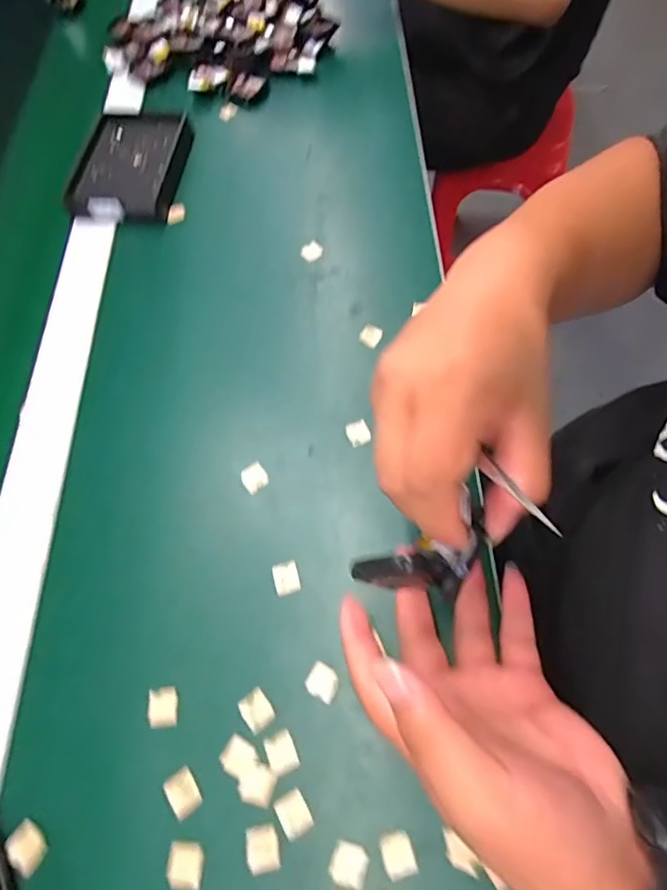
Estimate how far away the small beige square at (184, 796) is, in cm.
29.0
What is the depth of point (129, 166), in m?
0.501
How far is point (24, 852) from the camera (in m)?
0.278
